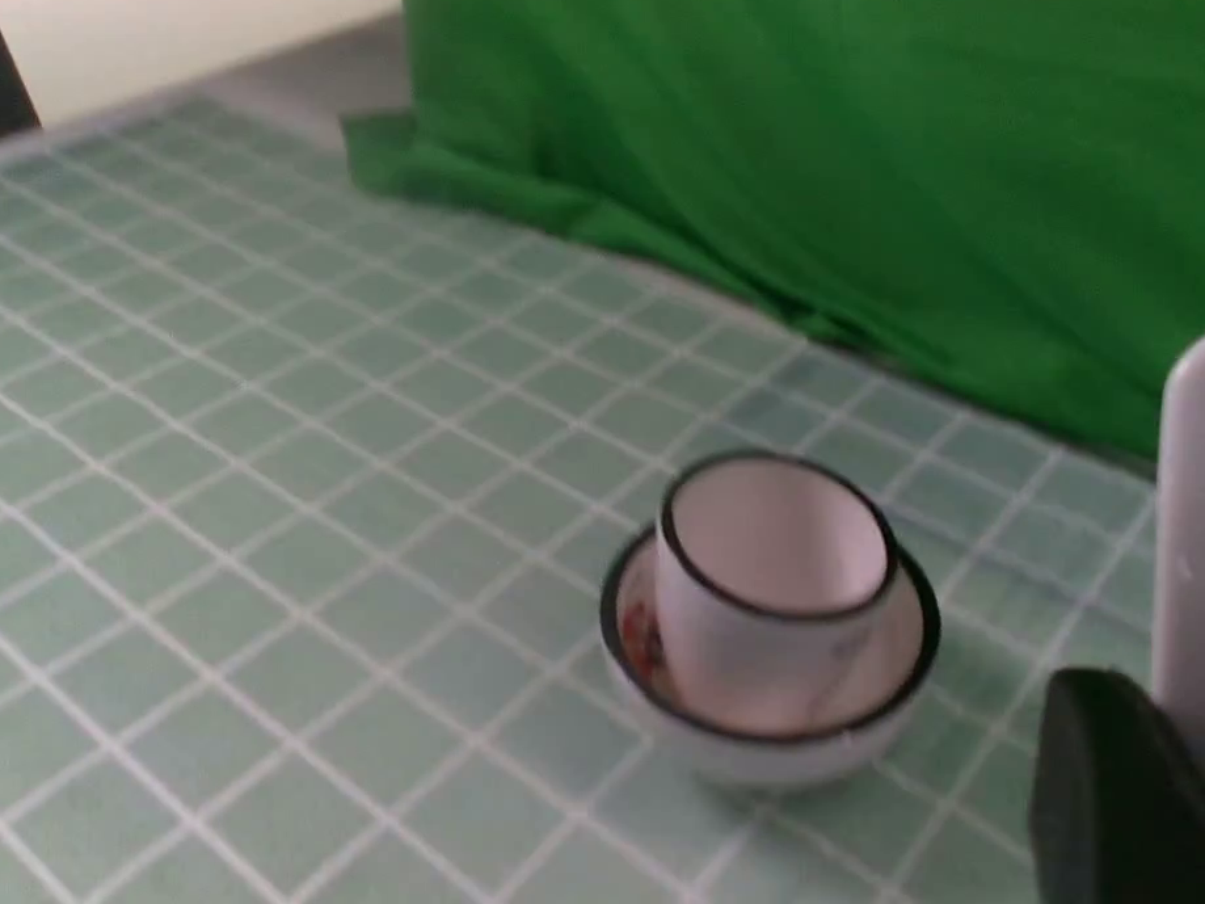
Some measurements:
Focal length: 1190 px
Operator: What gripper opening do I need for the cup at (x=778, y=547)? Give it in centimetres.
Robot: around 7.4 cm
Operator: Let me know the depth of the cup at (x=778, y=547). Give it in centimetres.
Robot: around 40.8 cm
